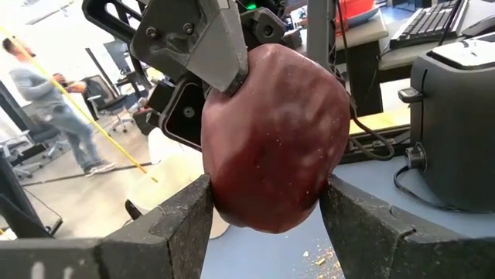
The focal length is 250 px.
How far do the arm's fingertips sit from the fruit near column 274, row 147? Measure in centimeters. 2.4
